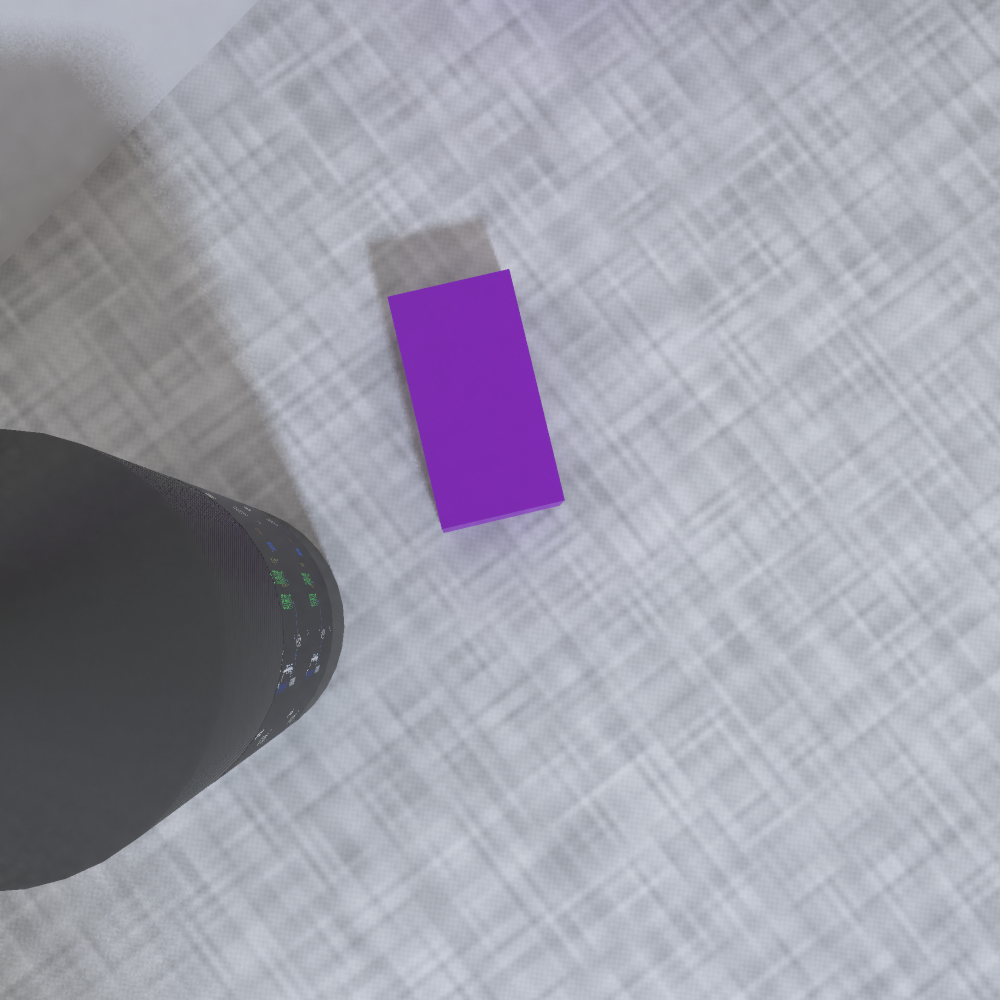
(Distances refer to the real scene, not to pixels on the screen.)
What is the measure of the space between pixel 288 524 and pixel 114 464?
225 mm

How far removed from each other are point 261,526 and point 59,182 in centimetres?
18.6

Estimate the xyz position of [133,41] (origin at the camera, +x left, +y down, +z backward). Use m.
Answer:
(0.124, -0.155, -0.450)

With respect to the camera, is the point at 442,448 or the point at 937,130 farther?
the point at 937,130

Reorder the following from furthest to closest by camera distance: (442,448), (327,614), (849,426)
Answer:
(849,426) → (442,448) → (327,614)

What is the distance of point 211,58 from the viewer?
500mm

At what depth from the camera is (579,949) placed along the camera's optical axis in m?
0.480

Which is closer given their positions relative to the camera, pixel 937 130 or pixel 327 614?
pixel 327 614

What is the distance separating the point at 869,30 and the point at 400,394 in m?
0.226

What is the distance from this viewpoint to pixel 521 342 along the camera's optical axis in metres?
0.464

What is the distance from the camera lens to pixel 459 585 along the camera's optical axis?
48.8cm

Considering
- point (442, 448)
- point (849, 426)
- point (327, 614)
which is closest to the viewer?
point (327, 614)

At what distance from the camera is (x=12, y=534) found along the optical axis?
0.223m

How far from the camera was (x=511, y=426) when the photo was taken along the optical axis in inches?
18.19

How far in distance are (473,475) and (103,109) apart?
184mm

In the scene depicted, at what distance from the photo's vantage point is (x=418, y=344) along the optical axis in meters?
0.463

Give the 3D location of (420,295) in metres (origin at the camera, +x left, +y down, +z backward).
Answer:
(0.028, -0.072, -0.465)

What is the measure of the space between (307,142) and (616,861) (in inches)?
11.40

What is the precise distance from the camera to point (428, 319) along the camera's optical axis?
464 millimetres

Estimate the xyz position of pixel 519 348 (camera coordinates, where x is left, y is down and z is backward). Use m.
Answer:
(-0.007, -0.053, -0.464)

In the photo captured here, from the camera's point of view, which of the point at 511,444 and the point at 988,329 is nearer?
the point at 511,444

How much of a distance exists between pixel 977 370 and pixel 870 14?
14.2 centimetres

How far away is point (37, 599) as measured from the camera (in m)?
0.216
